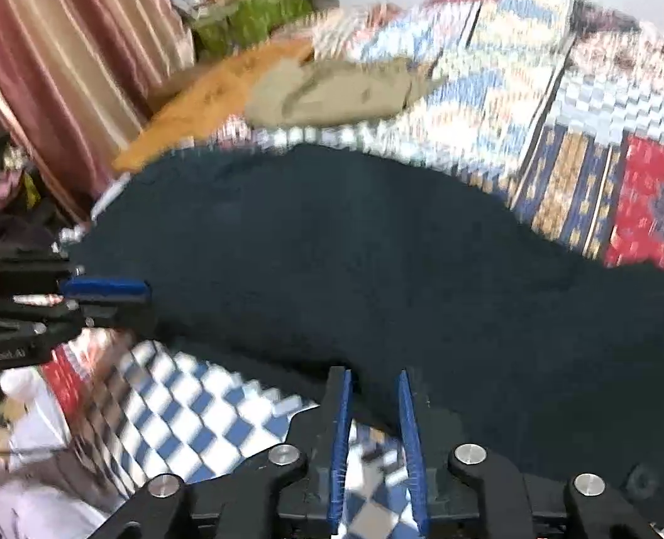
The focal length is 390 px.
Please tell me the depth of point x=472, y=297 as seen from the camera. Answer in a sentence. In this image, the depth of point x=472, y=297 is roughly 0.213m.
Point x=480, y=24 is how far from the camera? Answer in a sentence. Looking through the camera, point x=480, y=24 is about 0.563m away.
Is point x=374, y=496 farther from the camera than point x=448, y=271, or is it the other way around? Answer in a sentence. From the camera's viewpoint, the farther of point x=374, y=496 and point x=448, y=271 is point x=448, y=271.
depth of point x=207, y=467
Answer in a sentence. Point x=207, y=467 has a depth from the camera of 0.153m.
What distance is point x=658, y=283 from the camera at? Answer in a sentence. The estimated depth of point x=658, y=283 from the camera is 0.193m.
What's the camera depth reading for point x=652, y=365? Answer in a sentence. The z-distance from the camera to point x=652, y=365 is 0.161m.
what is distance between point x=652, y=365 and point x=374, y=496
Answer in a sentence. Point x=652, y=365 and point x=374, y=496 are 0.173m apart.
